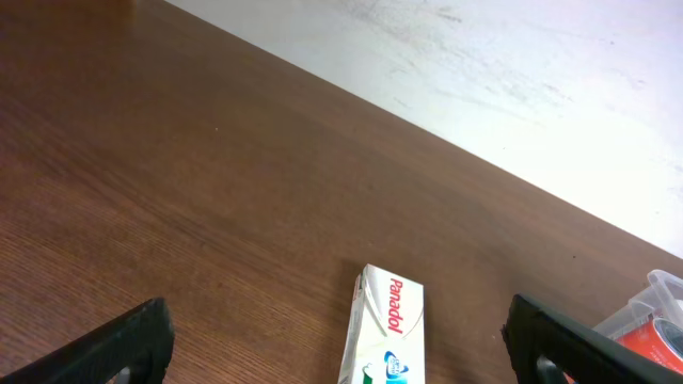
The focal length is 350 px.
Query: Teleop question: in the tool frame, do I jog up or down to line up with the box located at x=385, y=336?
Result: down
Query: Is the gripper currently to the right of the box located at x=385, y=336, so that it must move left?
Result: no
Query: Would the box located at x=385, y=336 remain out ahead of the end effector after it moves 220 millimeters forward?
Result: no
